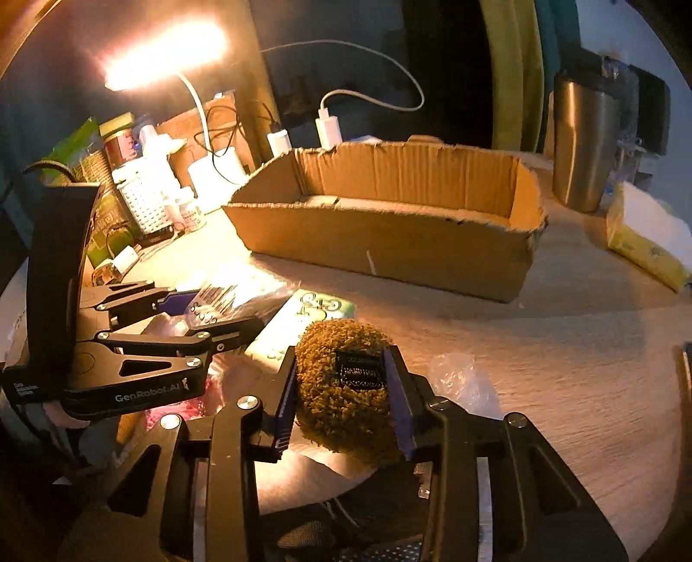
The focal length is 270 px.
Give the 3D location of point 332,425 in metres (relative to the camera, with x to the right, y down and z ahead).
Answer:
(-0.004, 0.055, 0.093)

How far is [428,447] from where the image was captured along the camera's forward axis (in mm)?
64

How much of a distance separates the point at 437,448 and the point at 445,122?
877mm

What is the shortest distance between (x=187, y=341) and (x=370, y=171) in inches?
9.27

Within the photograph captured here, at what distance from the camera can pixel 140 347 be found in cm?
10.6

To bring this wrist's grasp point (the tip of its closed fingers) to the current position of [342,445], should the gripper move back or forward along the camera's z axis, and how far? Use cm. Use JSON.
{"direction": "back", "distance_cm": 3.9}

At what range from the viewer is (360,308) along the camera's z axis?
0.191m

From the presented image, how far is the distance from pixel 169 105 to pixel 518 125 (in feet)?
3.102

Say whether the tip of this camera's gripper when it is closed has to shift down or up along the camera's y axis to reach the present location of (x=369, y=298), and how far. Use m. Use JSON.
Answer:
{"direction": "up", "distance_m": 0.025}

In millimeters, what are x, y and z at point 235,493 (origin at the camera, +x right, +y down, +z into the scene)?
(-23, 46, 41)

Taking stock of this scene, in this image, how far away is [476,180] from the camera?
0.215 m

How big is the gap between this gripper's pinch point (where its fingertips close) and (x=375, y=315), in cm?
6.1

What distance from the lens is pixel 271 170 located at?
274 millimetres

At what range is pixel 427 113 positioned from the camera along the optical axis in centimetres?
65.7

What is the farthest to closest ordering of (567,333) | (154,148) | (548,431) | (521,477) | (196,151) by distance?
(196,151) > (154,148) > (567,333) > (548,431) > (521,477)

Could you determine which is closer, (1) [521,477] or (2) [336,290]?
(1) [521,477]

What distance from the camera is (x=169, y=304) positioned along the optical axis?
6.58 inches

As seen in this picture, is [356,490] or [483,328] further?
[483,328]

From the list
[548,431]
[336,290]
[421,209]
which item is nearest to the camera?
[548,431]

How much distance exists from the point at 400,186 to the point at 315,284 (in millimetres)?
138

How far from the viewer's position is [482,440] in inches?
2.43

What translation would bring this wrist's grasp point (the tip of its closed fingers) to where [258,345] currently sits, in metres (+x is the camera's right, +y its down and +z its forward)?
(-0.052, 0.001, 0.025)

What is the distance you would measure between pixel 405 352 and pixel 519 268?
88 millimetres

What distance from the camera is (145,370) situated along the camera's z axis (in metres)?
0.094

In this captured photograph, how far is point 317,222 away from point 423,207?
0.132 metres

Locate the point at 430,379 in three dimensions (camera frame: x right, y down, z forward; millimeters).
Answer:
(50, 55, 138)

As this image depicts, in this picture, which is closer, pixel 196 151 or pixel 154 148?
pixel 154 148
